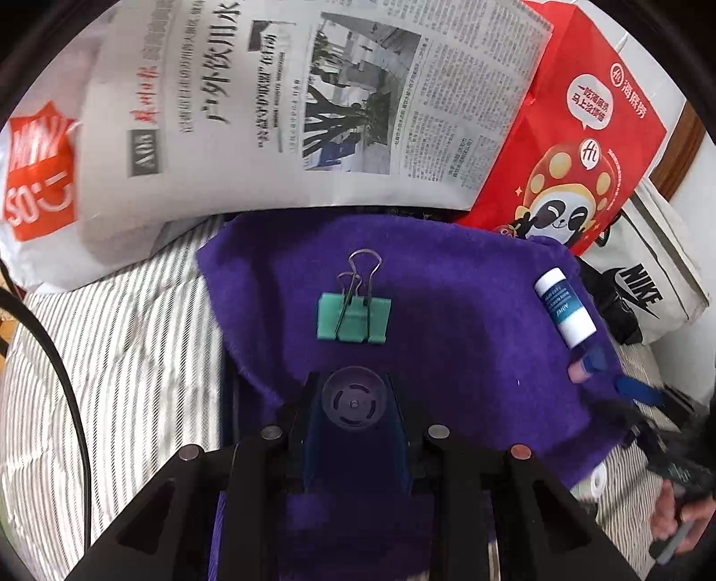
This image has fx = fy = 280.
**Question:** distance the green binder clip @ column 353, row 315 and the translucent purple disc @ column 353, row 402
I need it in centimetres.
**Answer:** About 5.6 centimetres.

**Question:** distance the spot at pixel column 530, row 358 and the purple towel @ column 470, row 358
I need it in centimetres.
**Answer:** About 6.6 centimetres.

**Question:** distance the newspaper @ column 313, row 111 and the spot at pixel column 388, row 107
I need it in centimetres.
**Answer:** About 4.8 centimetres.

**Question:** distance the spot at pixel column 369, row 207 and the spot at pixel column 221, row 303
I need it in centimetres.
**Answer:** About 11.8 centimetres.

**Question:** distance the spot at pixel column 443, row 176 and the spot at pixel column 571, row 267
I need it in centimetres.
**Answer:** About 18.7 centimetres.

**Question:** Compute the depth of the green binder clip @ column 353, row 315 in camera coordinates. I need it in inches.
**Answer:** About 6.3 inches.

